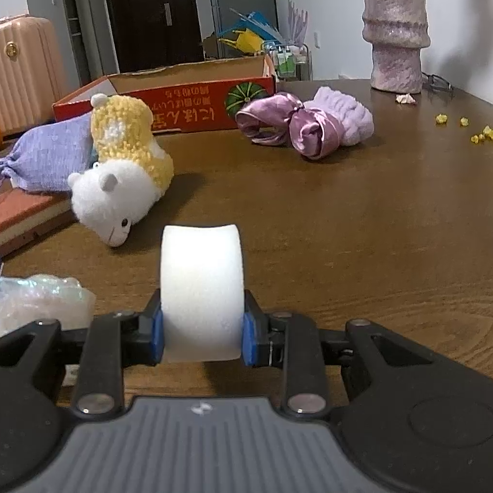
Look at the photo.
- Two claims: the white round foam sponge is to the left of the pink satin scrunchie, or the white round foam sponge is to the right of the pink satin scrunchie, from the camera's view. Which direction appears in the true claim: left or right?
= left
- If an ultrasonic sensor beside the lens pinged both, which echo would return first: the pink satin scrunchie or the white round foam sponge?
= the white round foam sponge
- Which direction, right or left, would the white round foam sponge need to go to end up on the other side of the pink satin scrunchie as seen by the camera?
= right
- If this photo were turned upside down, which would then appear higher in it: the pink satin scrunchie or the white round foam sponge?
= the white round foam sponge
